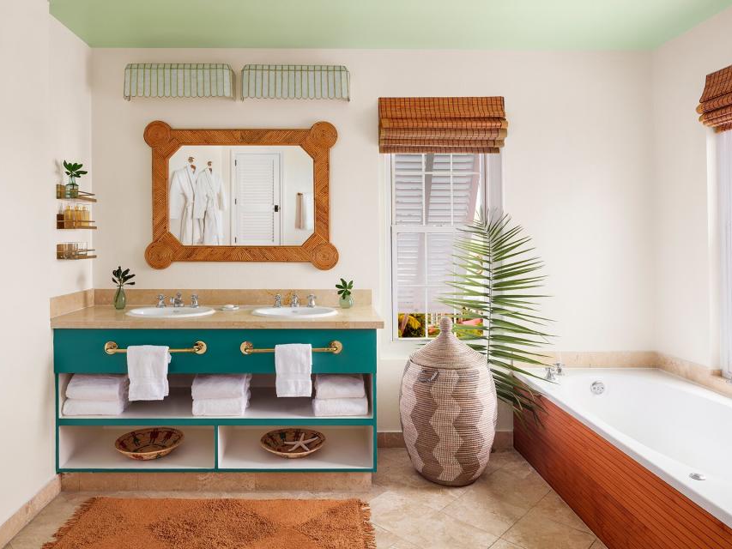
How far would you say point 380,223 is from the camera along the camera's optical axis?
3393 millimetres

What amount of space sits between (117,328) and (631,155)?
316 cm

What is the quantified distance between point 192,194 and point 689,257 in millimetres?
2970

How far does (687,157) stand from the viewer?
3.02m

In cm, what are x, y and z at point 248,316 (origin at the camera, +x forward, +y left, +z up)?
(287, 63, -22)

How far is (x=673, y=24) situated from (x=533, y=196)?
119 cm

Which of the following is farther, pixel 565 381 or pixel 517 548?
pixel 565 381

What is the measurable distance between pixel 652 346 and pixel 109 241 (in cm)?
347

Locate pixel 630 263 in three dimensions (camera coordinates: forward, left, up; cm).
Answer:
(336, -168, 7)

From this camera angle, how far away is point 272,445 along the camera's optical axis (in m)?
2.91

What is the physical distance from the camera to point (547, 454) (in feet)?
9.18

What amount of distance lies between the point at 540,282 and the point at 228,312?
1906 millimetres

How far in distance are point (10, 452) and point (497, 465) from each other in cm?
242

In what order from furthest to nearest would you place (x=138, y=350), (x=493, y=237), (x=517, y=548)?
(x=493, y=237) > (x=138, y=350) > (x=517, y=548)

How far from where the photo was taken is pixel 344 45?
324 cm

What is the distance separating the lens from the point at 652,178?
11.0 ft

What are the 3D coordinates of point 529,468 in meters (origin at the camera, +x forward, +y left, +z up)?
(3.00, -0.92, -1.10)

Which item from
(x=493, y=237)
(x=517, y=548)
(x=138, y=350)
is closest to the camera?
(x=517, y=548)

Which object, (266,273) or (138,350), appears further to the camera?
(266,273)

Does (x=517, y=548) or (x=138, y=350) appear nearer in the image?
(x=517, y=548)

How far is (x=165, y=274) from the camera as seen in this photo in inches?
131

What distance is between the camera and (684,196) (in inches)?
120

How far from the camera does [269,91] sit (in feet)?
10.5
